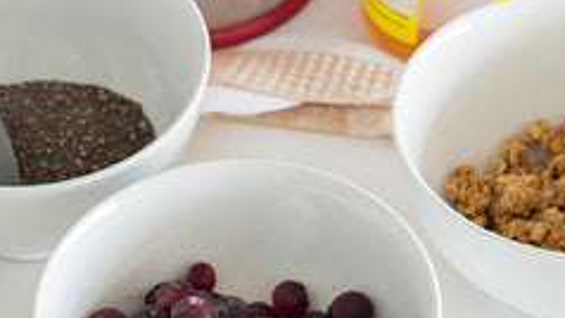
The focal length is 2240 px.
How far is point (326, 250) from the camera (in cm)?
79.5
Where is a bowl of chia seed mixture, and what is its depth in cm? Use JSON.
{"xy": [41, 74], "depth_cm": 89.5}
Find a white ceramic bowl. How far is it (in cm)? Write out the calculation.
Position in the image: (248, 264)
Edges: (34, 316), (437, 312)
Size in pixels = √((437 − 34)² + (316 − 312)²) = 403 px
Actual size ≈ 14.0 cm
Distance from the camera = focal length × actual size ÷ size in pixels = 2240 × 14.0 ÷ 403 = 77.8 cm
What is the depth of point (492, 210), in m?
0.81
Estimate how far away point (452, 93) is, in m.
0.84
